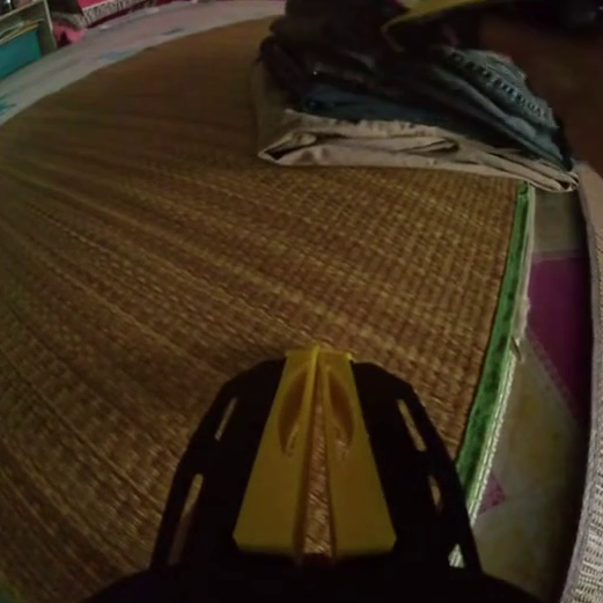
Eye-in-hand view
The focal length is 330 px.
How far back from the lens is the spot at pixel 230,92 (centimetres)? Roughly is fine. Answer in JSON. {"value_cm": 47}
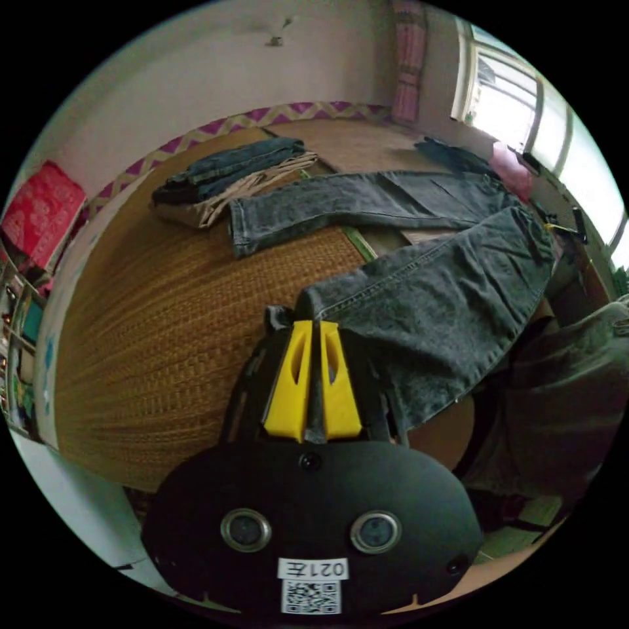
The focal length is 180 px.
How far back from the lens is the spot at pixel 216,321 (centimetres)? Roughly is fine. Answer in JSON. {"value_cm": 22}
